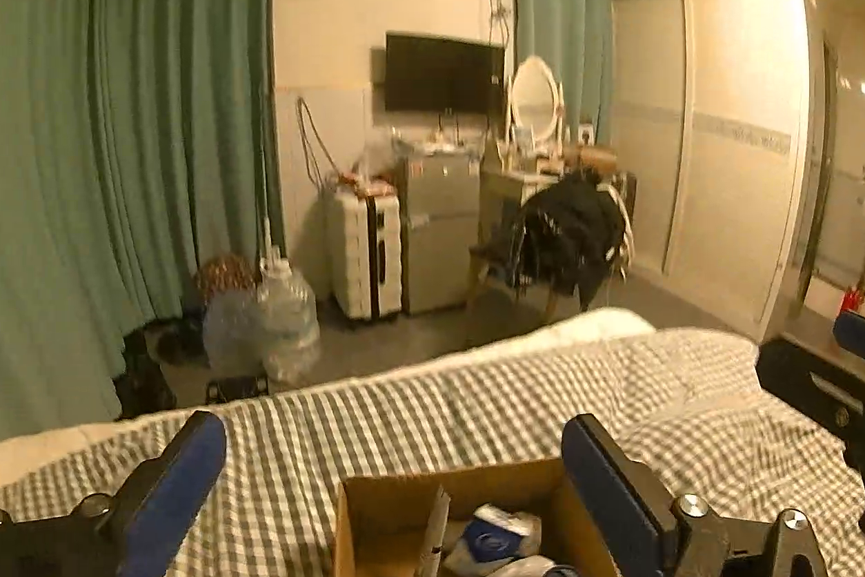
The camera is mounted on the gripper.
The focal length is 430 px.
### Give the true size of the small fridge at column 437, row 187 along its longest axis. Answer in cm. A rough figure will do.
78 cm

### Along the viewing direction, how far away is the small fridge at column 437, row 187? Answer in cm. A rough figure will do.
195 cm

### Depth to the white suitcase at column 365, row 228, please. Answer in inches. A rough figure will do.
73 in

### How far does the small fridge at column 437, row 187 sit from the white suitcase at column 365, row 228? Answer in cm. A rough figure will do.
41 cm

